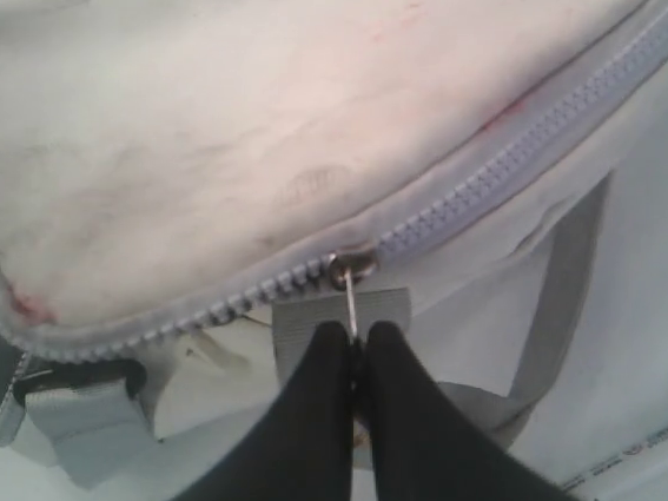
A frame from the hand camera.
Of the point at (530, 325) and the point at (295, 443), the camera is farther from the point at (530, 325).
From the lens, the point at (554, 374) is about 26.8 cm away.
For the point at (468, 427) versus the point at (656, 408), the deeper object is the point at (656, 408).
